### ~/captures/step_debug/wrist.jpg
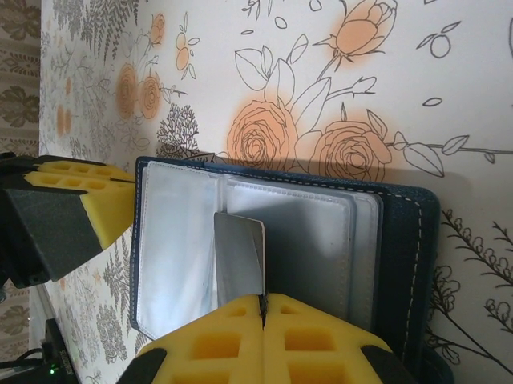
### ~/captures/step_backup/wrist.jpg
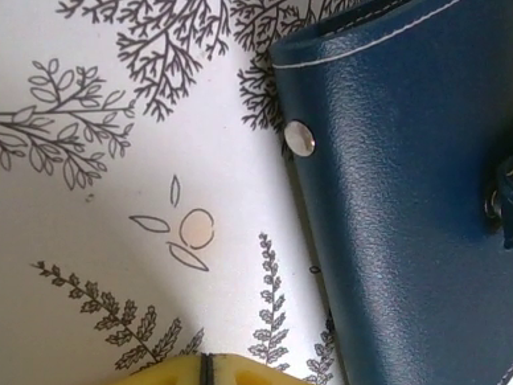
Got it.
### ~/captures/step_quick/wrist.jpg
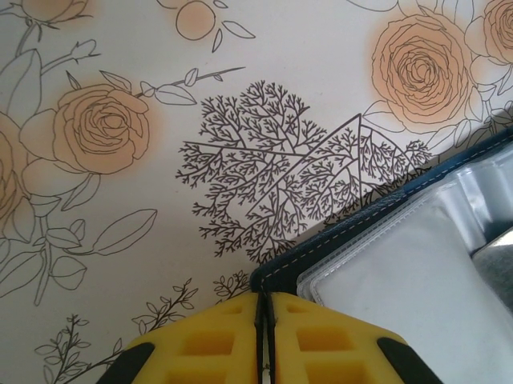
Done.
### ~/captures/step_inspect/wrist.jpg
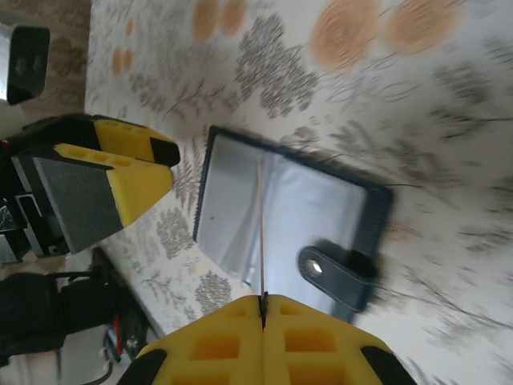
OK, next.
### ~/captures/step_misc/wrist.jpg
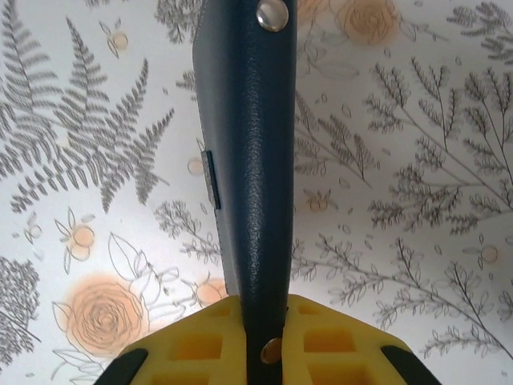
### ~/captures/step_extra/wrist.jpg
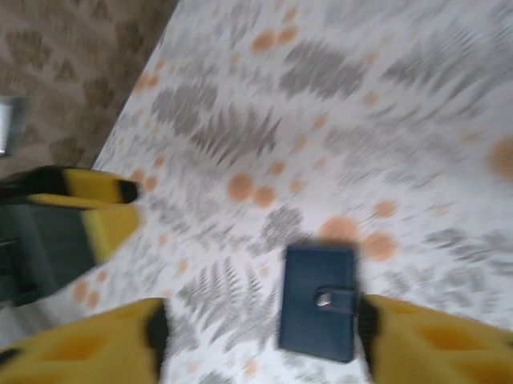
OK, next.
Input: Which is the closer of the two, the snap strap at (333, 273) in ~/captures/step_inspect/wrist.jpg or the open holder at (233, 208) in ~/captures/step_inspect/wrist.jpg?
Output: snap strap
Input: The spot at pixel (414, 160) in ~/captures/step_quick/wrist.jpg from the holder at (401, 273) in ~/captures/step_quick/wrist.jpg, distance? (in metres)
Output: 0.038
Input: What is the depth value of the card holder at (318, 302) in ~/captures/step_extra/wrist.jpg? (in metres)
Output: 0.299
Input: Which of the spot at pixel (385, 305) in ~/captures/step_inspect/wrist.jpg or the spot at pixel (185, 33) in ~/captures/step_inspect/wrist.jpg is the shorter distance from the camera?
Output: spot at pixel (385, 305) in ~/captures/step_inspect/wrist.jpg
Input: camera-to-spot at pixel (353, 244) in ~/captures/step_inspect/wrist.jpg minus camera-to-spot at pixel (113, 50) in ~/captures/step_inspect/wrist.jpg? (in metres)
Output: -0.269
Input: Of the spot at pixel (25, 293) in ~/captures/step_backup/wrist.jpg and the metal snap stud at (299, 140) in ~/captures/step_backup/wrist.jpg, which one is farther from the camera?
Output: metal snap stud at (299, 140) in ~/captures/step_backup/wrist.jpg
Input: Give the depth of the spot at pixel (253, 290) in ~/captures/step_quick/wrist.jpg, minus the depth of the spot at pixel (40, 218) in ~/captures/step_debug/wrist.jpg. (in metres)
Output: -0.066
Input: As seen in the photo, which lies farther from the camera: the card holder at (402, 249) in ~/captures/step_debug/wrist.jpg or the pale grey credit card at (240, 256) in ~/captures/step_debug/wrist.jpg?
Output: pale grey credit card
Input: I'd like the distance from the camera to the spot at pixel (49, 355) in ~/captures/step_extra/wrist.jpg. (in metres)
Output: 0.064
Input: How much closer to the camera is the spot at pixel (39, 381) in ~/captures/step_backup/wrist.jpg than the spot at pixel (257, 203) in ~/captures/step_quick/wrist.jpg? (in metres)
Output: 0.023
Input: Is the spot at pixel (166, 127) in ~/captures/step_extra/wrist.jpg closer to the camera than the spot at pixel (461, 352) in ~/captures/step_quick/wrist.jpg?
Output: no
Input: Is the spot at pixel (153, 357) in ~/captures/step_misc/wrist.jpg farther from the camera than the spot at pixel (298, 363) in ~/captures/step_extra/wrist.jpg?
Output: no
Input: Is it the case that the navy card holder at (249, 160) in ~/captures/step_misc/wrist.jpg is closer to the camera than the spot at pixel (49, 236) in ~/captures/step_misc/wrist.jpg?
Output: yes
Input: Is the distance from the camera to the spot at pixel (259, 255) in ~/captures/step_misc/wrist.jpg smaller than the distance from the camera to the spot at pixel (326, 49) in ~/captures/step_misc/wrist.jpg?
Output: yes
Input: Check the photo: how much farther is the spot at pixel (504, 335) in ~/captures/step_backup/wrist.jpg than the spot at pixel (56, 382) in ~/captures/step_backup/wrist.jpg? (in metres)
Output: 0.066
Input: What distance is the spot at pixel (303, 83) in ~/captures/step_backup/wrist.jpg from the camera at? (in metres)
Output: 0.086
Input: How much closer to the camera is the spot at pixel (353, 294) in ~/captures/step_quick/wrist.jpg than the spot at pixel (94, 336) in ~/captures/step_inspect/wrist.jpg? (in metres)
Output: 0.439
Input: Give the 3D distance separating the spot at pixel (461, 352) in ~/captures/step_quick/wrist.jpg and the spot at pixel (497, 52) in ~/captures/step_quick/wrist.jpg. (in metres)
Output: 0.105
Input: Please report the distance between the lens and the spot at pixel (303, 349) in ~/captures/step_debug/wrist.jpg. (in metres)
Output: 0.072
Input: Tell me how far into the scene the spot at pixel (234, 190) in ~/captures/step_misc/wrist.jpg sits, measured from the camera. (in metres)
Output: 0.081
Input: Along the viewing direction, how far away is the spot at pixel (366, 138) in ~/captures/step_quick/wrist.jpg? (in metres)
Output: 0.103
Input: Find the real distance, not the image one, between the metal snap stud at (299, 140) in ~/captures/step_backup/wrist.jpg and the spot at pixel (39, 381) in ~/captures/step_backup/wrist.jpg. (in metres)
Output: 0.057
